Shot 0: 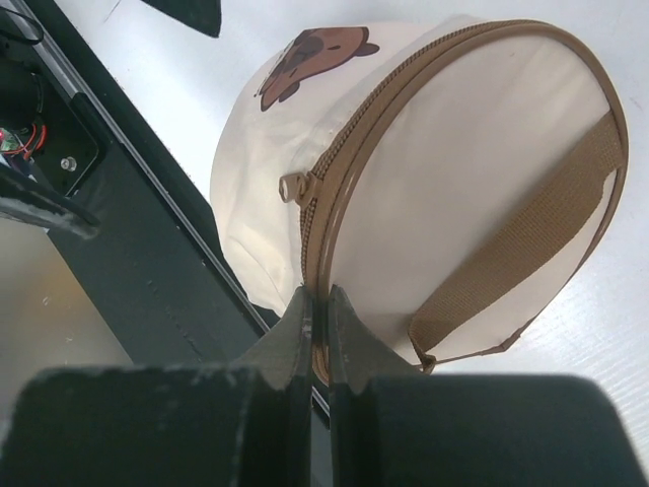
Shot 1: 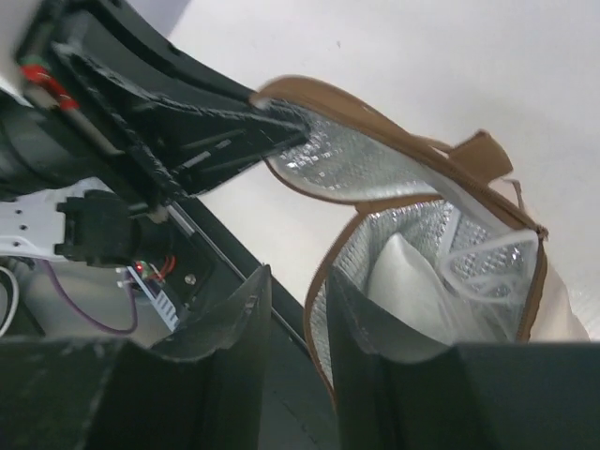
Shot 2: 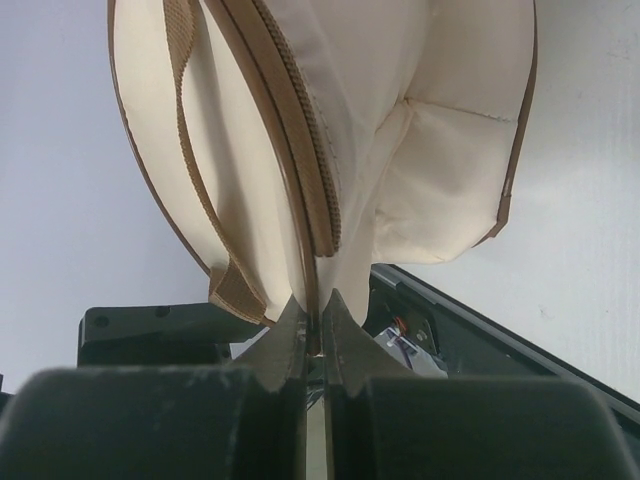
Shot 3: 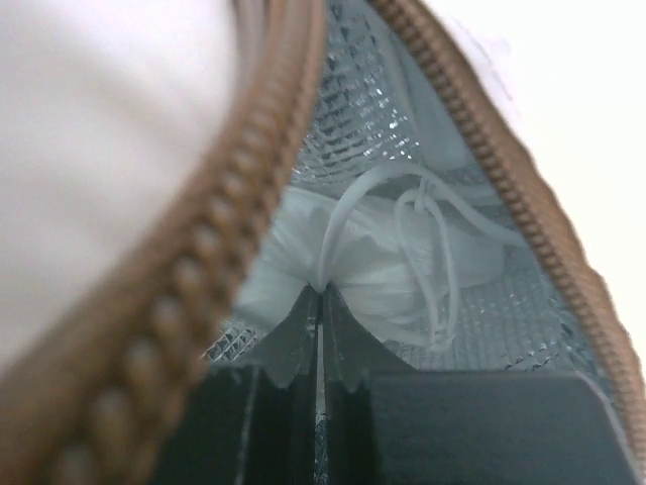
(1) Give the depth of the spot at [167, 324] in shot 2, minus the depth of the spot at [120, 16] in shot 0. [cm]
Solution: -11.5 centimetres
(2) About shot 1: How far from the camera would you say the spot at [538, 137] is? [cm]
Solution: around 33.3 centimetres
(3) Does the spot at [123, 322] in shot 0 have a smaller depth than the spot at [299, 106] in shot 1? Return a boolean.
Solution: false
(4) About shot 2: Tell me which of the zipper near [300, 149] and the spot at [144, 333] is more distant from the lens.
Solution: the spot at [144, 333]
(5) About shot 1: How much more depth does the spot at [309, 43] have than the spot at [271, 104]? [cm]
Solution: around 26.8 centimetres
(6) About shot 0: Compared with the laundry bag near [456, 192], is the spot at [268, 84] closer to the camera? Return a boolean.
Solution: false
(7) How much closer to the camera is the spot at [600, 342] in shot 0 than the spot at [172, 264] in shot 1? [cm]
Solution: 24.4 centimetres
